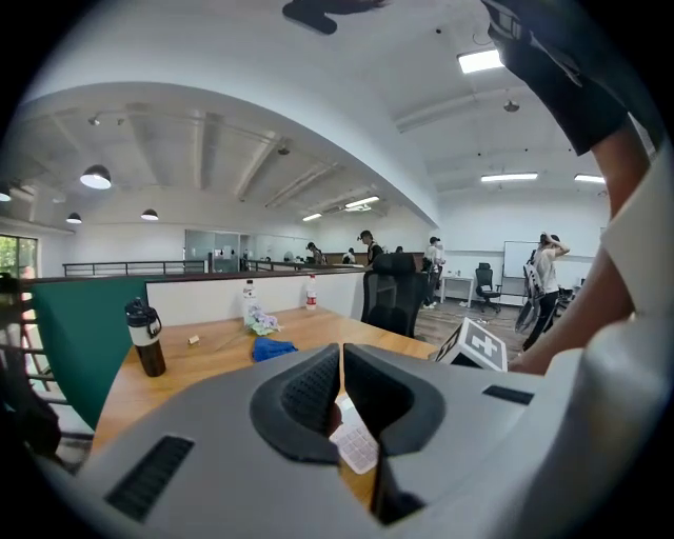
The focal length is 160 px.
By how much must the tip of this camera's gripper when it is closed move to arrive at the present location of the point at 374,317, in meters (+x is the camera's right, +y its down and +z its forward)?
(0.300, 0.350, 1.145)

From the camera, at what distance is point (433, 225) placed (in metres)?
3.709

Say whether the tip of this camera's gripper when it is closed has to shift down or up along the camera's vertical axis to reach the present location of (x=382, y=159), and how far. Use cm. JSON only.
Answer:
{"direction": "up", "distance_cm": 143.8}

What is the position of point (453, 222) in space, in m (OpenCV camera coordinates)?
(3.111, -1.228, 3.605)

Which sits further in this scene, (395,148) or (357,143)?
(395,148)

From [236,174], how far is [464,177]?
5.804 m

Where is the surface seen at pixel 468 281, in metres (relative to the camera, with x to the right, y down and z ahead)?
(3.445, 0.346, 3.472)

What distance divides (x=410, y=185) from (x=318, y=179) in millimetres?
2516

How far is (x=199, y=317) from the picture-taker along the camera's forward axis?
0.606m

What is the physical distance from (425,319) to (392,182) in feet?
8.347

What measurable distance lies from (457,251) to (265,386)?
15.788ft

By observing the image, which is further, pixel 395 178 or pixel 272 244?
pixel 272 244

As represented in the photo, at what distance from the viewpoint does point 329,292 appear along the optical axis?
1179 mm

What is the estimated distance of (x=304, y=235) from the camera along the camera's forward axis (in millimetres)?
5647

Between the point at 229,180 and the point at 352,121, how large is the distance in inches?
159.52

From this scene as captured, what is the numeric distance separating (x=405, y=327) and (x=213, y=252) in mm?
5891

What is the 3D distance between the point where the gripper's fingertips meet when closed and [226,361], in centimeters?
51.0

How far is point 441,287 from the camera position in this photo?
3.782m

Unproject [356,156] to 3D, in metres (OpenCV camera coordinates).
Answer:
(0.198, -1.131, 1.398)

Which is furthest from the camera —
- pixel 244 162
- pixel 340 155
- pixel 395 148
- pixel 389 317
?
pixel 244 162

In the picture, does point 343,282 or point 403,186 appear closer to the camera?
point 343,282

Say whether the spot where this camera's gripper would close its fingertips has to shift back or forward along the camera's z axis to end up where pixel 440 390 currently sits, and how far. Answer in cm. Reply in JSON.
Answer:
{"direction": "back", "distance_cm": 6.3}

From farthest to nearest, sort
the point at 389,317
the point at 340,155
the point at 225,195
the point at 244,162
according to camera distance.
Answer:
1. the point at 225,195
2. the point at 244,162
3. the point at 340,155
4. the point at 389,317

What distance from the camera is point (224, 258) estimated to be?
15.846 feet

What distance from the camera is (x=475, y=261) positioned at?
3.331 meters

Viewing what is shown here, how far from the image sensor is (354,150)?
1372 mm

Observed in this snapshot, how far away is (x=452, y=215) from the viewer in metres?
3.595
